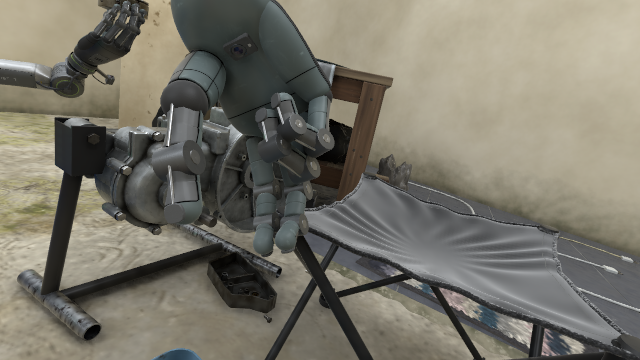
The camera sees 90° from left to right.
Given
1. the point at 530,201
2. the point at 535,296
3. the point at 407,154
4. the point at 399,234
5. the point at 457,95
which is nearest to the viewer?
the point at 535,296

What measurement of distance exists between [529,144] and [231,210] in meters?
1.651

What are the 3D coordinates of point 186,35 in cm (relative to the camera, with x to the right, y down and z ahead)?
(-9.1, -9.8, 21.7)

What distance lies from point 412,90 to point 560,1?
80.3 cm

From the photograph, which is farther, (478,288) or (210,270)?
(210,270)

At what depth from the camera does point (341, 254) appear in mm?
873

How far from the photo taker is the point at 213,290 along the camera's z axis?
63.7 centimetres

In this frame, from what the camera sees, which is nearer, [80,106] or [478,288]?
[478,288]

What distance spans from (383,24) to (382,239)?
204.0cm

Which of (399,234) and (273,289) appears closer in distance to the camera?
(399,234)

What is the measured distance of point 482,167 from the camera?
180.8 centimetres

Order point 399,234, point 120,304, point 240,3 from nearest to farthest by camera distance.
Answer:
point 240,3 → point 399,234 → point 120,304

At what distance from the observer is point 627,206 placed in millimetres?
1459

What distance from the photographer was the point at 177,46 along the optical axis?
3.425ft

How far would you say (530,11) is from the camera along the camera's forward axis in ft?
5.300

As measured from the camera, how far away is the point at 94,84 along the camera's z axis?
1.893 m

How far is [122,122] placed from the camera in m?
1.134

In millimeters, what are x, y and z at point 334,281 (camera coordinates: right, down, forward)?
(34, 241, 758)

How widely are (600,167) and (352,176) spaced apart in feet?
4.362

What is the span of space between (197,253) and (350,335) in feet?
1.643

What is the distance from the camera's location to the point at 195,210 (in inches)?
6.63

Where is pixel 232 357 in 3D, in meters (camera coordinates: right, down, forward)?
(-0.136, 0.275, 0.495)

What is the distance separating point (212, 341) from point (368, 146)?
652 millimetres
